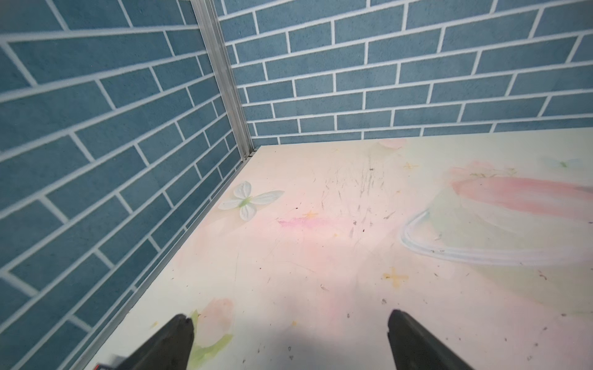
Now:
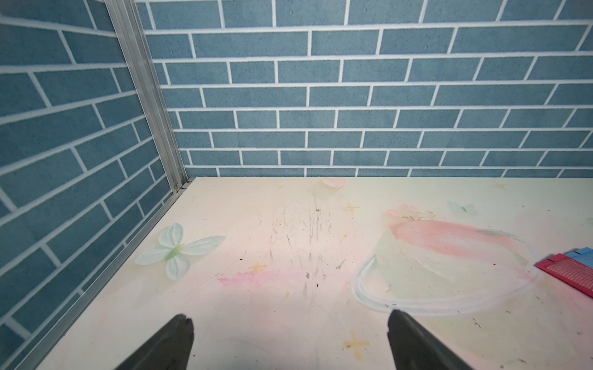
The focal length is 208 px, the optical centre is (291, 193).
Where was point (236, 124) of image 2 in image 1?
[295, 92]
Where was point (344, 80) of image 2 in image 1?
[408, 26]
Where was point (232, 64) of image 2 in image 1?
[290, 33]
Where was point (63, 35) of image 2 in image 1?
[166, 34]
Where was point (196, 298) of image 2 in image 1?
[261, 232]
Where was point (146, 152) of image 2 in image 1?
[222, 125]
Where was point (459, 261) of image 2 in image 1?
[539, 219]
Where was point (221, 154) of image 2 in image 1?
[282, 123]
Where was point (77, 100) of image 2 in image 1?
[177, 84]
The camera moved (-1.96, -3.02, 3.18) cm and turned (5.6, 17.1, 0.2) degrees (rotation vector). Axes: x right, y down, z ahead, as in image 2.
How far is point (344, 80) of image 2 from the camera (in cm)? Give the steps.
Match in image 1: (408, 26)
Lens distortion: small, but non-square pixels can throw off triangulation
Depth by eye ≈ 40.5 cm
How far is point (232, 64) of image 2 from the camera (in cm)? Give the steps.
Match in image 1: (290, 33)
Lens distortion: small, but non-square pixels can throw off triangulation
Depth by eye ≈ 39.9 cm
